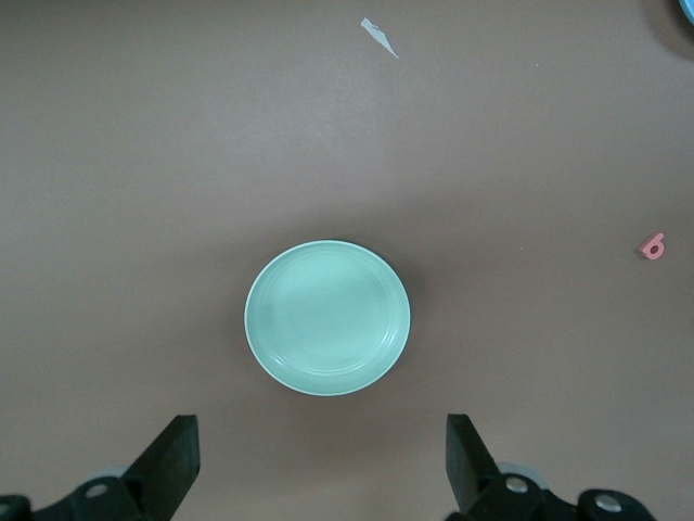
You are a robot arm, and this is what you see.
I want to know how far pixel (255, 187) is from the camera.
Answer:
48.8 cm
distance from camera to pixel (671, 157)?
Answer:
50.9 cm
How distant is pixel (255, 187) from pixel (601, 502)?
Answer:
45.1 cm
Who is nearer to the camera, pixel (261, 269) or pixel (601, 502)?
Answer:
Pixel (601, 502)
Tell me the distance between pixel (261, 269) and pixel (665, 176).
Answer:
50.9 cm
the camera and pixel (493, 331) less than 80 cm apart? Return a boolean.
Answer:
True
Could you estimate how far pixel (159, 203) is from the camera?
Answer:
48.5 cm
